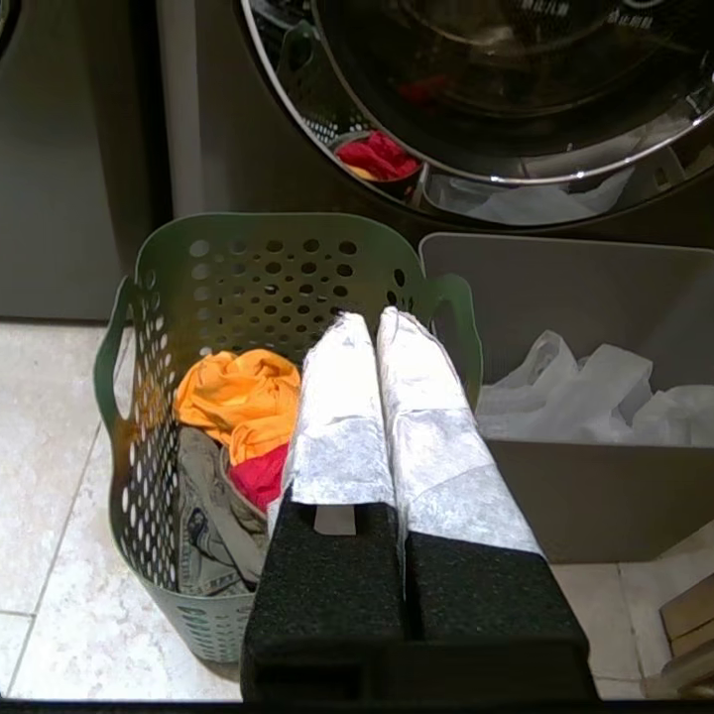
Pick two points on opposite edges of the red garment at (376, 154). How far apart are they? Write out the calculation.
Actual span ≈ 7.2 cm
Opposite edges: (350, 142), (413, 172)
Span in pixels = sqrt((413 - 350)^2 + (172 - 142)^2) = 70 px
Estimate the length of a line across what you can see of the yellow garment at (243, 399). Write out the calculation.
Actual span ≈ 11.9 cm
Opposite edges: (212, 437), (279, 356)
Span in pixels = sqrt((279 - 212)^2 + (437 - 356)^2) = 105 px
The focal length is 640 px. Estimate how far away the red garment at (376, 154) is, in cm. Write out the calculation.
Distance = focal length * actual span / span in pixels = 640 * 7.2 / 70 = 65.8 cm
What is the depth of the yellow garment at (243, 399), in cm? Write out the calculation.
Distance = focal length * actual span / span in pixels = 640 * 11.9 / 105 = 72.5 cm
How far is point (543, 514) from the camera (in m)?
0.634
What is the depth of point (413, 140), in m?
0.617
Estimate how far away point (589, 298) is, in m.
0.742
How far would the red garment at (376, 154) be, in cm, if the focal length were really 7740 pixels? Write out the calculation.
Distance = focal length * actual span / span in pixels = 7740 * 7.2 / 70 = 796.1 cm
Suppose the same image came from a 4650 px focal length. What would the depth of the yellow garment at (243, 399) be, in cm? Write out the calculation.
Distance = focal length * actual span / span in pixels = 4650 * 11.9 / 105 = 527.0 cm
